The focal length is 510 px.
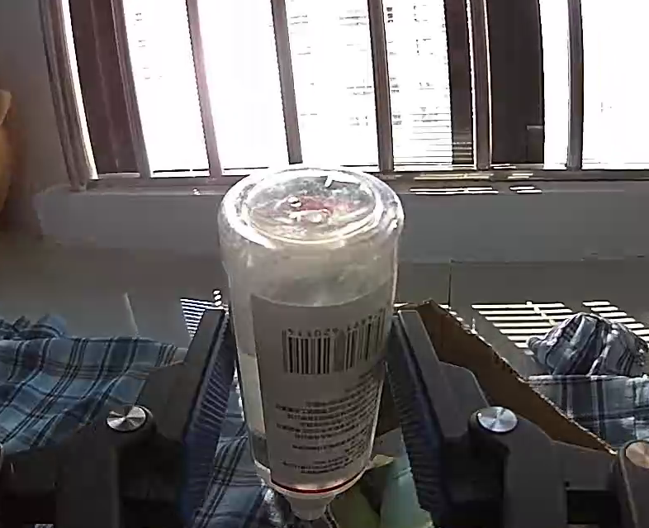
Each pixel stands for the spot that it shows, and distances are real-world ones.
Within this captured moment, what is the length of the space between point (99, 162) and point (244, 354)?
2.472 feet

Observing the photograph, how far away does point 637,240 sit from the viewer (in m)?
0.528

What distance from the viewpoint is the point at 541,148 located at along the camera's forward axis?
1.854ft

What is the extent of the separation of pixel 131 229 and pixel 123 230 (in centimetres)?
1.7

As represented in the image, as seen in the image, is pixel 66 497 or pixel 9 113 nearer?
pixel 66 497

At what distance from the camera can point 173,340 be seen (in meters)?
0.500

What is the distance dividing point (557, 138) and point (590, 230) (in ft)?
0.387

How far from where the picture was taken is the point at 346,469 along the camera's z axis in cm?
12.3

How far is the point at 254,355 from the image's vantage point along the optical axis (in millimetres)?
101

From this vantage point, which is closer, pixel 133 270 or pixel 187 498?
pixel 187 498

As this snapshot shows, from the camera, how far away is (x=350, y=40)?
0.558m

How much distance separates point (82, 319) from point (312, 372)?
529 millimetres

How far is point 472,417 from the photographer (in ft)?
0.261

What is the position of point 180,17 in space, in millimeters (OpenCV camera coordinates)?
(-190, -320, 592)

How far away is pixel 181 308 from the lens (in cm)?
55.9

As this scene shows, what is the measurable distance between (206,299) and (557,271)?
40.3 cm

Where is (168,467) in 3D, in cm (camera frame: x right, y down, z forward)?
(-2.3, 3.2, 7.1)

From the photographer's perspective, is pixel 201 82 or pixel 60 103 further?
pixel 60 103

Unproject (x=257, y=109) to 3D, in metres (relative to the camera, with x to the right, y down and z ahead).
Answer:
(-0.087, -0.197, 0.627)

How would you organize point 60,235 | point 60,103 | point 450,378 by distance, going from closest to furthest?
point 450,378 < point 60,103 < point 60,235

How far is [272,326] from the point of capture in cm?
9.2

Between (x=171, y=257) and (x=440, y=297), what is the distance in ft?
1.203

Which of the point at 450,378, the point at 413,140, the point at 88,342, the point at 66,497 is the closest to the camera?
the point at 66,497
